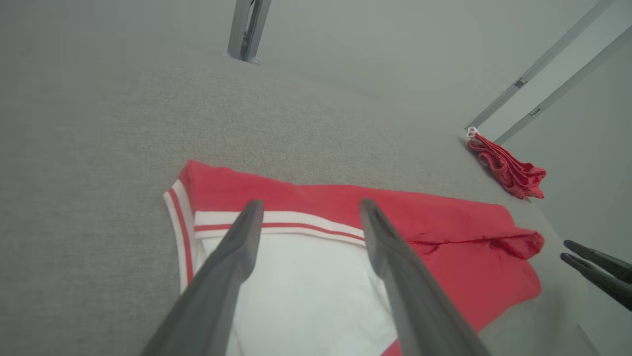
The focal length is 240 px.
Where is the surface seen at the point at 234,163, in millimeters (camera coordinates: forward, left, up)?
(218, 73, 22)

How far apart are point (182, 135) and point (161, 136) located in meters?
0.017

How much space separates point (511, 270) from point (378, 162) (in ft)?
0.678

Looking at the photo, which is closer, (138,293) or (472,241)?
(138,293)

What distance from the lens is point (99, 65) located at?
0.232 m

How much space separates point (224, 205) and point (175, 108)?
0.133m

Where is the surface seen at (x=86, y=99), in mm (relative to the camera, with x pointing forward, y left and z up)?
(198, 197, 76)

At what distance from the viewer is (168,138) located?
0.675 ft

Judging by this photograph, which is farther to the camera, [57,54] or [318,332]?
[57,54]

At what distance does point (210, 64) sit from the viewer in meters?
0.317

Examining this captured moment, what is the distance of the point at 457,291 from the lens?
0.228 metres

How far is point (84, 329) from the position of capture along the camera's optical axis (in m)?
0.118

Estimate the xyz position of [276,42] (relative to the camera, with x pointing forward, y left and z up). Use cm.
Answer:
(62.5, 10.1, 38.1)

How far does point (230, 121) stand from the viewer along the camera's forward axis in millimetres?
250

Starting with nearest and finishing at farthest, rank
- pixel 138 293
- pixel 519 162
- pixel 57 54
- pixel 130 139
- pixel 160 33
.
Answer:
1. pixel 138 293
2. pixel 130 139
3. pixel 57 54
4. pixel 519 162
5. pixel 160 33

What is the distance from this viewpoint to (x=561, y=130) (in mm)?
814

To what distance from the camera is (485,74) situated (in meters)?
0.859

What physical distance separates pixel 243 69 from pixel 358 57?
0.485 meters

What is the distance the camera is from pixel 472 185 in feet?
1.307

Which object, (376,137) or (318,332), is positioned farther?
(376,137)

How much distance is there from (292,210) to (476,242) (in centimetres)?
23.4

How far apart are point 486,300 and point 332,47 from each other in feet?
2.217

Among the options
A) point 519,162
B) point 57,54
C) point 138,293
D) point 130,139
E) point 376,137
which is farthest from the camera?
point 519,162
